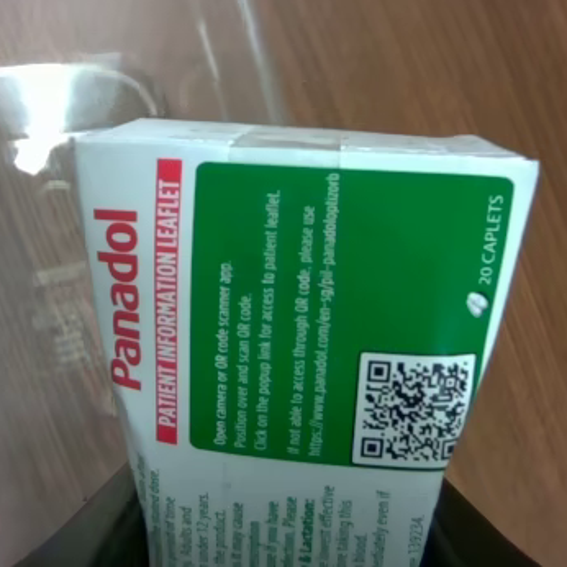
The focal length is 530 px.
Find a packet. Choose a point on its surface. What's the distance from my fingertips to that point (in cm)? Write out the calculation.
Where the fingertips would meet: at (290, 465), depth ≈ 9.5 cm
Packet: at (302, 248), depth ≈ 5.7 cm
Forward = object depth − fingertip depth = 5.7 − 9.5 = -3.8 cm
Right of the fingertips ≈ 0.1 cm
Down from the fingertips ≈ -3.7 cm
Total distance = √(forward² + right² + down²) = √((-3.8)² + 0.1² + (-3.7)²) = 5.3 cm
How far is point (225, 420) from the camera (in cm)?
6.3
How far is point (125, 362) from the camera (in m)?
0.064
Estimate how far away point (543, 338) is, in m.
0.318
